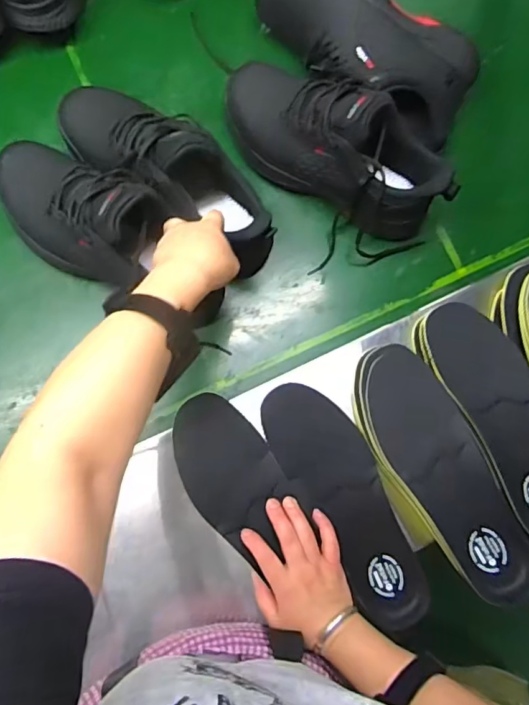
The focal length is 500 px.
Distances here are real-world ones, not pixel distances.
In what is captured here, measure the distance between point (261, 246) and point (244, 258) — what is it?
0.02 m

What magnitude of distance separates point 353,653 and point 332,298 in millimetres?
369

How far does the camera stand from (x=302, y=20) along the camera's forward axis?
1.872 ft

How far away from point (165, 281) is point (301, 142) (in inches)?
10.24

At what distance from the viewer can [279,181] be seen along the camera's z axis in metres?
0.61

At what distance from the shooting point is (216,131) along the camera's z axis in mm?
620

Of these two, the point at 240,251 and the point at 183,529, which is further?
the point at 183,529

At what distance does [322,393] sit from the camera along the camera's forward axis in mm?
556

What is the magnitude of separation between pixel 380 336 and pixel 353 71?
30.6cm

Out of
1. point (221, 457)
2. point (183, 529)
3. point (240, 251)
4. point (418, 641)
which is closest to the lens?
point (221, 457)

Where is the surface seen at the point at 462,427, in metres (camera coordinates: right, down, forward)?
(0.209, 0.079, 0.522)

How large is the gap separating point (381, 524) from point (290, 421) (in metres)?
0.14

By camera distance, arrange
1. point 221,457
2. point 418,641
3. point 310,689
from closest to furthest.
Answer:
point 310,689 < point 221,457 < point 418,641

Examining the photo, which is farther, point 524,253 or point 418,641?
point 418,641

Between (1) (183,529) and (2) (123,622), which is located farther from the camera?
(1) (183,529)

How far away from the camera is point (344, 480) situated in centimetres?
53.3

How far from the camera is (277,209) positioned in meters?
0.62

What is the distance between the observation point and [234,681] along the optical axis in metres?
0.28

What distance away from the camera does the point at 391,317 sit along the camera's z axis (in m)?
0.59

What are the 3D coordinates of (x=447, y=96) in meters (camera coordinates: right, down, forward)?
(0.214, -0.299, 0.579)

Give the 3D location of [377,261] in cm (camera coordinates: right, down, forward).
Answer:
(14.0, -11.3, 61.5)

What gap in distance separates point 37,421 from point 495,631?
1481 millimetres

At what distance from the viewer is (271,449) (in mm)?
530
